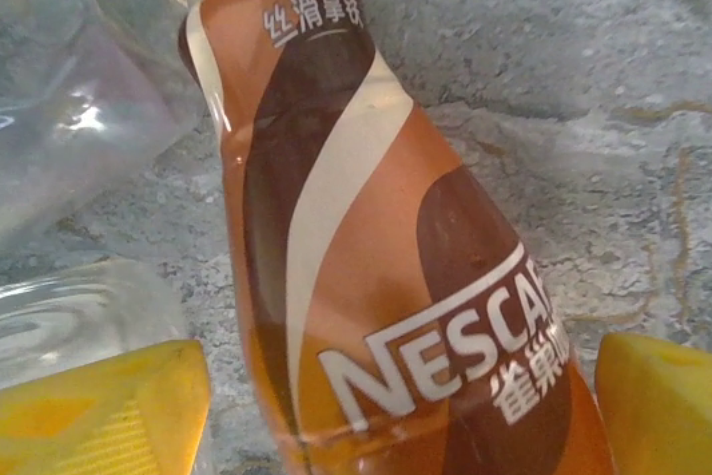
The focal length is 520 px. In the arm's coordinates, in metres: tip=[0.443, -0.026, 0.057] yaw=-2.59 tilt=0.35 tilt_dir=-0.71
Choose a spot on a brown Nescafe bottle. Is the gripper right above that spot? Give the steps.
Brown Nescafe bottle: at (369, 284)
Going straight down, the gripper lands at: (403, 361)
Error right in the picture ≈ -0.003 m
Error up in the picture ≈ 0.020 m
Picture right, in the arm's axes = (cos(yaw), sin(yaw)) = (cos(-2.59), sin(-2.59)) = (-0.852, -0.524)
Picture up, in the arm's axes = (-sin(yaw), cos(yaw)) = (0.524, -0.852)
Move = error right · picture right + error up · picture up = -0.003 · (-0.852, -0.524) + 0.020 · (0.524, -0.852) = (0.013, -0.015) m
New position = tip + move = (0.443, -0.026) + (0.013, -0.015) = (0.456, -0.041) m
Length of the move = √(0.013² + (-0.015)²) = 0.01985 m
Lined up (within 0.02 m)? 0.01985 < 0.02, so yes
